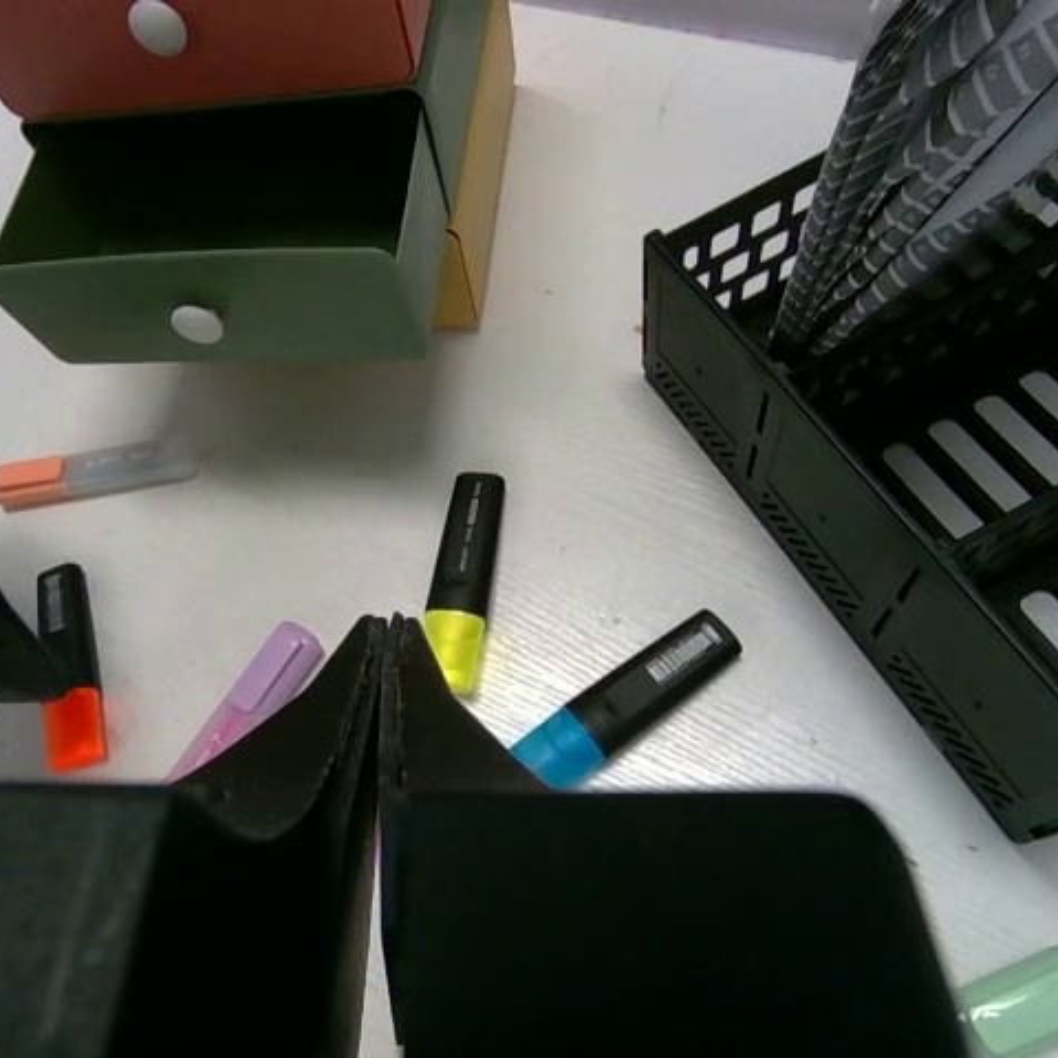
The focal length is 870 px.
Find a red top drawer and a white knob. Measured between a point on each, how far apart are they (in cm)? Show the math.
Red top drawer: pixel (56, 56), depth ≈ 33.9 cm
White knob: pixel (197, 325), depth ≈ 35.5 cm
Difference in the image plane ≈ 11.6 cm
Depth difference = 35.5 − 33.9 = 1.6 cm
Total distance = √(difference in the image plane² + depth difference²) = √(11.6² + 1.6²) = 11.7 cm
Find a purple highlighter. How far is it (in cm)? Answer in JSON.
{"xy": [289, 655], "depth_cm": 38.6}
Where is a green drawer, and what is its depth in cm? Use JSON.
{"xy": [276, 225], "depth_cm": 41.6}
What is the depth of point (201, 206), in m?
0.425
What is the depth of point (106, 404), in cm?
49.7
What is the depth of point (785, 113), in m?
0.485
